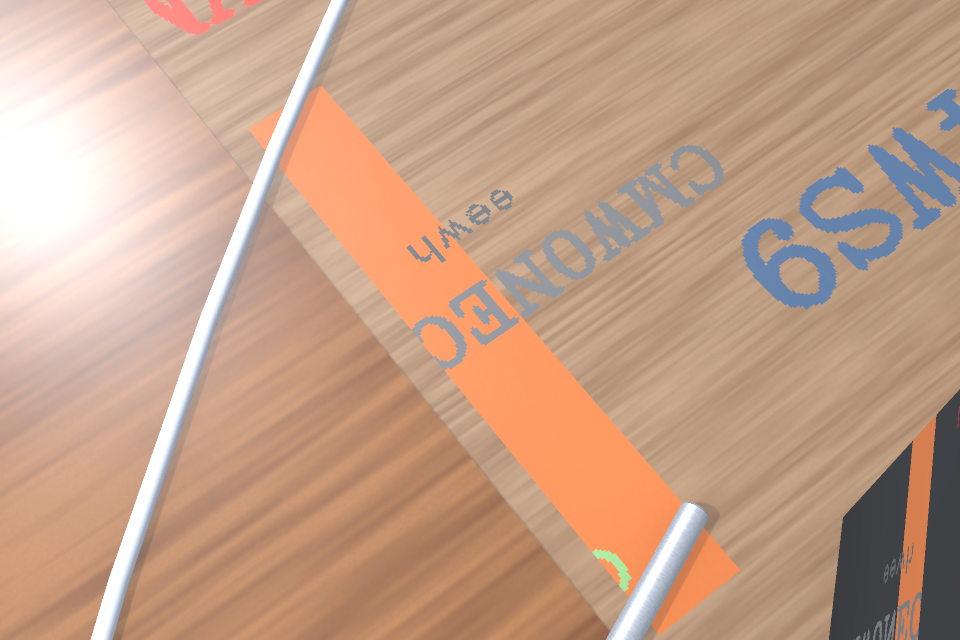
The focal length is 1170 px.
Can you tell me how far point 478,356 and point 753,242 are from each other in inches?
2.48

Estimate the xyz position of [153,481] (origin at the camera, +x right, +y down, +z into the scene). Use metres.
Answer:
(-0.061, 0.030, 0.217)

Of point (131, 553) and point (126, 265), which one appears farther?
point (126, 265)

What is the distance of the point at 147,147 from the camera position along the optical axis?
255 mm

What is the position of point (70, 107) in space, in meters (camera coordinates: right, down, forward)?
(-0.091, -0.047, 0.260)

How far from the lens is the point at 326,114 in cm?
25.9

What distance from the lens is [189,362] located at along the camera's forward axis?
0.748 ft

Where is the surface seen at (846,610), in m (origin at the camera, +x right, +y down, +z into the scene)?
(0.062, 0.049, 0.199)

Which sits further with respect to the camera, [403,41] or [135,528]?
[403,41]

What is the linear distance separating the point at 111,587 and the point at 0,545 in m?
0.025

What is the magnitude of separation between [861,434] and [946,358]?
0.082ft

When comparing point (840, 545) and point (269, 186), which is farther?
point (269, 186)

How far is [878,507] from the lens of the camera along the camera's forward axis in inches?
7.59

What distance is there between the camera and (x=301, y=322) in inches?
9.28

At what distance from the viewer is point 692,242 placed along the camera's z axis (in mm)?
244

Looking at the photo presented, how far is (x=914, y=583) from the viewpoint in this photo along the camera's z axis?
0.164 m

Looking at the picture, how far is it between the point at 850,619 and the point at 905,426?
47mm

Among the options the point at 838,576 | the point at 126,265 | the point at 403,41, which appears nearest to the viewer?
the point at 838,576

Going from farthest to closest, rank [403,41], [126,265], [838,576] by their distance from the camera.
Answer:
[403,41]
[126,265]
[838,576]

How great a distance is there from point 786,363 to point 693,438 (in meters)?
0.025

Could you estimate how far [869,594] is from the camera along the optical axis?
186 mm

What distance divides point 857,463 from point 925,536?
59 millimetres

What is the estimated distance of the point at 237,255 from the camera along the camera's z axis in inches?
9.41
